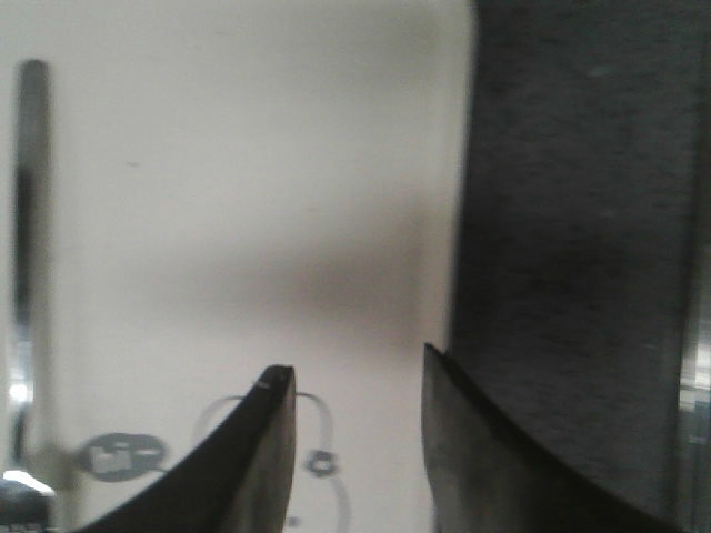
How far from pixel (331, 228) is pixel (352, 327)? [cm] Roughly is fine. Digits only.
4
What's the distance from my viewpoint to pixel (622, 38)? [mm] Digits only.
198
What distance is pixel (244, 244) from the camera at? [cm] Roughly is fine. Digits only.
19
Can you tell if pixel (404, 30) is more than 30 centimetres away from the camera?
No
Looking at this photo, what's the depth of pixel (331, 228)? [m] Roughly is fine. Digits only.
0.20
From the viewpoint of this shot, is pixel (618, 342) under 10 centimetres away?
No
